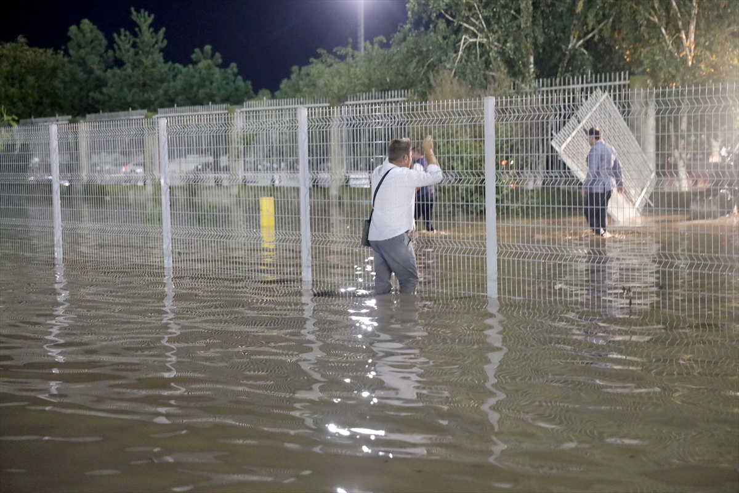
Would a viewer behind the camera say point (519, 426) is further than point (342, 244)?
No

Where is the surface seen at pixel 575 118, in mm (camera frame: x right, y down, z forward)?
(2724, -1698, 11477)

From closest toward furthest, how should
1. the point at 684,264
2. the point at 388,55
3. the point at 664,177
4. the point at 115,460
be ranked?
the point at 115,460 < the point at 664,177 < the point at 684,264 < the point at 388,55

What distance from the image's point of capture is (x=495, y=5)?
1193 inches

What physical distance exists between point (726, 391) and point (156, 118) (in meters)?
10.2

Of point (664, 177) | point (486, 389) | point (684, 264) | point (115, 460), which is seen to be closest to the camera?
point (115, 460)

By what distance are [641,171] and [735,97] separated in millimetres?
2108

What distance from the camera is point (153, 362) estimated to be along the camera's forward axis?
22.8ft

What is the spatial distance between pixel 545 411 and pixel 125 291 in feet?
22.1

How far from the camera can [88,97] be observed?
48.9 meters

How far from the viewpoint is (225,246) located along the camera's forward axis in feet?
50.9

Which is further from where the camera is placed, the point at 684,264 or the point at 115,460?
the point at 684,264

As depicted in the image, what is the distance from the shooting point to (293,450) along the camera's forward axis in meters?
4.78

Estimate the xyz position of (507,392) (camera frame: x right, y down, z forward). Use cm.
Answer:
(94, 99, 590)

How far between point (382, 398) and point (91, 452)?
75.1 inches

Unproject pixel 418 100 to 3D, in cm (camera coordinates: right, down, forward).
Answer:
(144, -429, 2545)

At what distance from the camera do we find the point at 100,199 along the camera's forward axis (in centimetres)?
1448

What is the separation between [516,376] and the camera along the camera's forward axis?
6355 mm

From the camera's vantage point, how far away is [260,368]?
6695 millimetres

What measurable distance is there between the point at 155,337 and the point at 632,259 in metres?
7.05

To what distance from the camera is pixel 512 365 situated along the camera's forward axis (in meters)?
6.67

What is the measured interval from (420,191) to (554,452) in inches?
340

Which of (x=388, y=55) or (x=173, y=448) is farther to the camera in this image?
(x=388, y=55)
